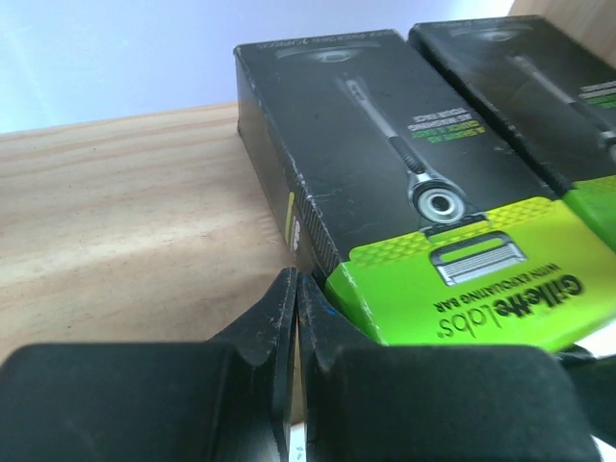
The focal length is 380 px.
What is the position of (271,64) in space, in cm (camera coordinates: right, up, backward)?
(-1.4, 8.5, -18.9)

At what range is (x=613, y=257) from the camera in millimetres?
133

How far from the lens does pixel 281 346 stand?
78 millimetres

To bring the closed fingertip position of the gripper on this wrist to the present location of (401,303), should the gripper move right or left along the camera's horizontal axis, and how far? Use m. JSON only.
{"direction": "right", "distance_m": 0.033}

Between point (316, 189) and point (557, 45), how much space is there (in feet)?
0.646

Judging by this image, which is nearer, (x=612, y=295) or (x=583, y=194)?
(x=612, y=295)

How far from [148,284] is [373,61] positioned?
159 mm

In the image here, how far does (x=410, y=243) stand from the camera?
13.1 centimetres

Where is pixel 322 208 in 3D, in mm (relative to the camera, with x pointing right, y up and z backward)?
(8, 9, -136)

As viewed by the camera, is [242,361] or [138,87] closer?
[242,361]

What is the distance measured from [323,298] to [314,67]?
0.425 ft

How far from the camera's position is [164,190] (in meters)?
0.204

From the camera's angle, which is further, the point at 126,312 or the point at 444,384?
the point at 126,312

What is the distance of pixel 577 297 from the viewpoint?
123 millimetres

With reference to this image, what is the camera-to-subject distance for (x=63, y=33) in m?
0.308

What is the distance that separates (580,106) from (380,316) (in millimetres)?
165

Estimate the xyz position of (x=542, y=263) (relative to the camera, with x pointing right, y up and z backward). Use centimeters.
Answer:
(8.4, -1.0, -13.0)

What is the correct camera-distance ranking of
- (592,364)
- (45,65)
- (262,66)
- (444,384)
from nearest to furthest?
(444,384) → (592,364) → (262,66) → (45,65)

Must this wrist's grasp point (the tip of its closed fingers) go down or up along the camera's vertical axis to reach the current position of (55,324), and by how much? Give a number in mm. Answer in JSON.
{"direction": "down", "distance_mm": 20}

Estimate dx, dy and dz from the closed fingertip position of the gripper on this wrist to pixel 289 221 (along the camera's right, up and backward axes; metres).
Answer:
(-0.004, 0.023, -0.015)

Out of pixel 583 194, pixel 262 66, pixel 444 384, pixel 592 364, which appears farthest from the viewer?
pixel 262 66

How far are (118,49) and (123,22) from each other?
0.079ft

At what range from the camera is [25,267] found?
0.170 metres

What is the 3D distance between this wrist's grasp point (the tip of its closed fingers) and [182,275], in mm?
58

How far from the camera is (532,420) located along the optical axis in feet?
0.097

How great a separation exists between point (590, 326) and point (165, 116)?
24.0 cm

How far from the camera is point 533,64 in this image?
0.210 metres
